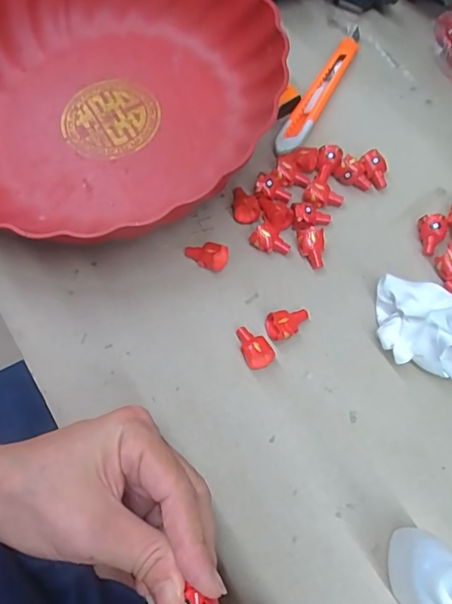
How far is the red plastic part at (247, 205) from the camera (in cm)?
31.9
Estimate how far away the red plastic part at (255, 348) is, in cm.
28.0
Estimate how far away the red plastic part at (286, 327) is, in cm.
28.6
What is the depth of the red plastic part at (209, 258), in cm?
30.6
